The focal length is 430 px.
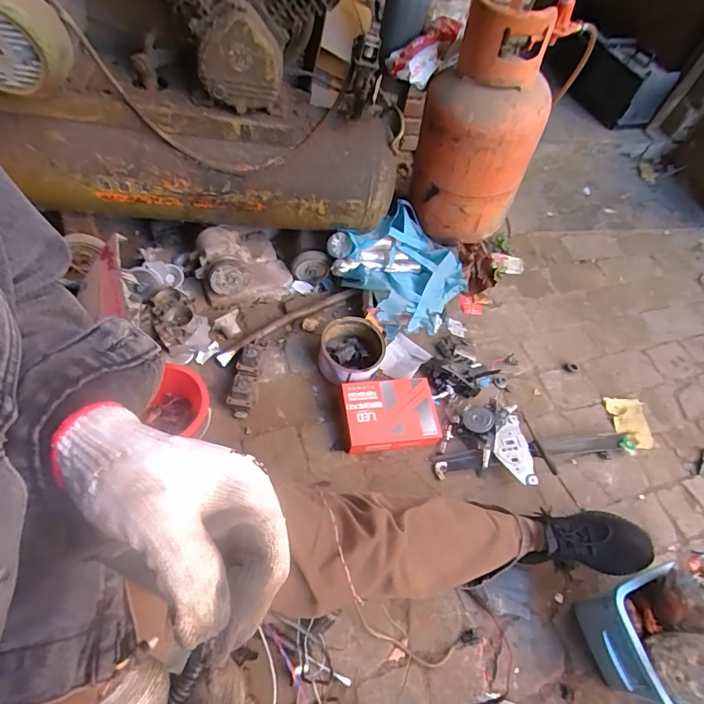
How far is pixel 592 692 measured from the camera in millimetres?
775

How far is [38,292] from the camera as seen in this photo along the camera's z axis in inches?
12.78

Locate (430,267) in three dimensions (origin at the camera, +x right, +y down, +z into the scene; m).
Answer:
(0.221, -0.238, 1.210)

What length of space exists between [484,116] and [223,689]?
1.11 m

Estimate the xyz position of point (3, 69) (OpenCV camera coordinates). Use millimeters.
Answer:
(-566, -459, 701)

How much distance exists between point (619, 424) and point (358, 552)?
33.82 inches

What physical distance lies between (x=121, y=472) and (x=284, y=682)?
70.5 cm

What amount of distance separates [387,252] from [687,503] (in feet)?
3.14

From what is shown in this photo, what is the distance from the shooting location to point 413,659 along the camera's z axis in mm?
764

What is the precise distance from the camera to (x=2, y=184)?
299 millimetres

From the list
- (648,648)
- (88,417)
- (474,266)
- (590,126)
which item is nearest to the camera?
(88,417)

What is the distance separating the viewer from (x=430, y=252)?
1.24m

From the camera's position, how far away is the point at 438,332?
1.18m

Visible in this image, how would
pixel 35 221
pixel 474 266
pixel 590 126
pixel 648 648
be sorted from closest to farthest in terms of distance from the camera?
pixel 35 221, pixel 648 648, pixel 474 266, pixel 590 126

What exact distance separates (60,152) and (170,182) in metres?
0.20

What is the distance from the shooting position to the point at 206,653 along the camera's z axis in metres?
0.18

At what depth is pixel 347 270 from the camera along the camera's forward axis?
44.93 inches

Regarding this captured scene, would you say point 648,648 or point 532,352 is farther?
point 532,352

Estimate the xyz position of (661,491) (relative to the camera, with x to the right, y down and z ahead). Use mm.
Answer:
(728, 330, 1018)

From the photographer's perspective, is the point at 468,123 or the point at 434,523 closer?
the point at 434,523

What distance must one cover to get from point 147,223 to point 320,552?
0.99 m

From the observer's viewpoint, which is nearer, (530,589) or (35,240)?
(35,240)

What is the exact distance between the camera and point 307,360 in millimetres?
1082
